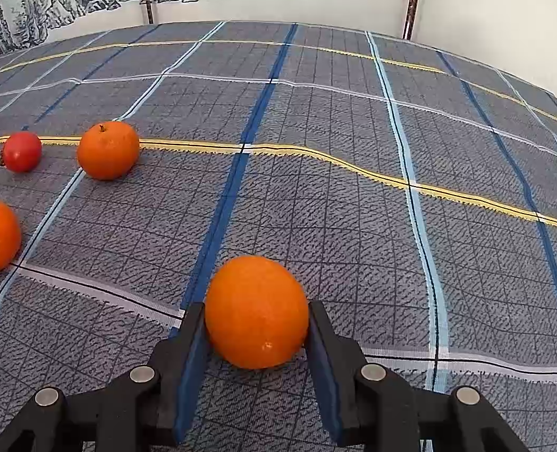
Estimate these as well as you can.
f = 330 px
Q: How far are the orange at (x=256, y=311) and the spot at (x=349, y=356) from each other, in cm? Roughly is fine.
A: 3
Q: In terms of distance from the camera, by what margin does the spot at (x=297, y=10) exceed the orange at (x=256, y=311), in cm? Roughly is fine.
A: 38
Q: Depth-wise, which is further back, the spot at (x=440, y=1) or the spot at (x=503, y=340)?
A: spot at (x=440, y=1)
Q: From the camera's point of view, is the spot at (x=349, y=356) or the spot at (x=212, y=154) farther away?
A: spot at (x=212, y=154)
